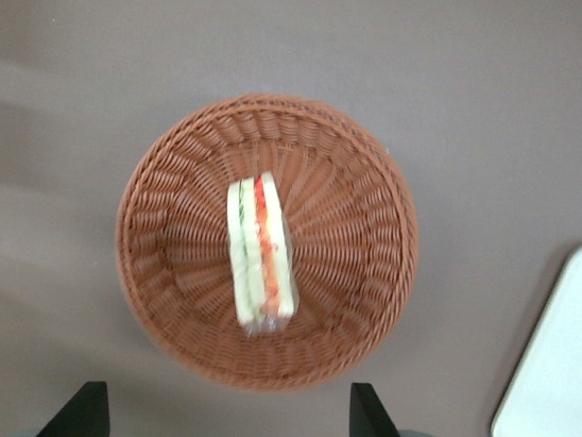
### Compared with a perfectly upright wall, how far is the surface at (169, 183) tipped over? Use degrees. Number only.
29

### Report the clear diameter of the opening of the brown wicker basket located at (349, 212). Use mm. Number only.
275

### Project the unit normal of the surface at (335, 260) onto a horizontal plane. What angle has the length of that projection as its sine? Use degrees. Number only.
2

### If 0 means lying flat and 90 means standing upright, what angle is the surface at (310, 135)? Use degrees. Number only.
58

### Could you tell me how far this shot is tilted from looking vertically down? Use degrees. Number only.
6

